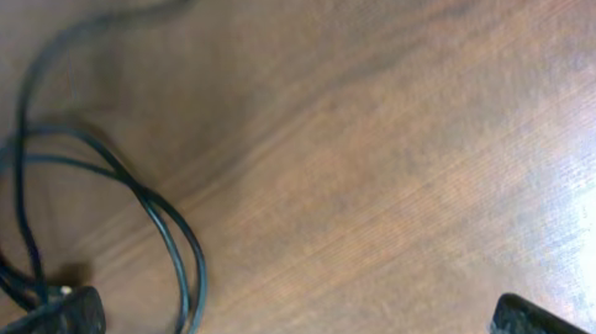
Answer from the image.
Pixel x=579, y=289 or pixel x=62, y=111, farther from camera?
(A) pixel x=579, y=289
(B) pixel x=62, y=111
Answer: B
Quick one: depth of pixel x=304, y=47?
(A) 493 mm
(B) 949 mm
(C) 1827 mm
(D) 256 mm
Answer: D
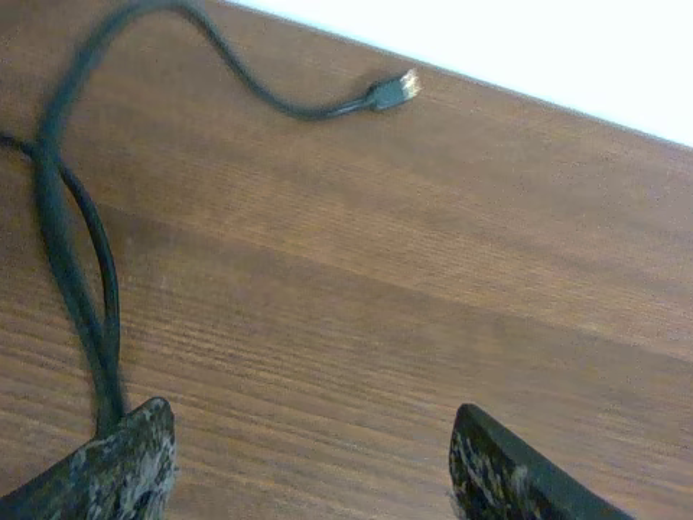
Pixel x=614, y=74 or pixel x=276, y=182, farther from camera?
(A) pixel x=276, y=182
(B) pixel x=614, y=74
Answer: B
Quick one: depth of pixel x=611, y=195?
(A) 297 mm
(B) 747 mm
(C) 471 mm
(D) 188 mm
Answer: A
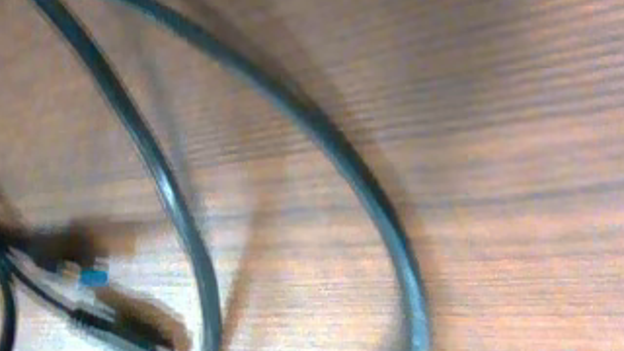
Pixel x=601, y=94 or pixel x=340, y=110, farther from camera?
(A) pixel x=340, y=110
(B) pixel x=601, y=94
Answer: A
Quick one: depth of pixel x=301, y=281?
(A) 280 mm
(B) 185 mm
Answer: B
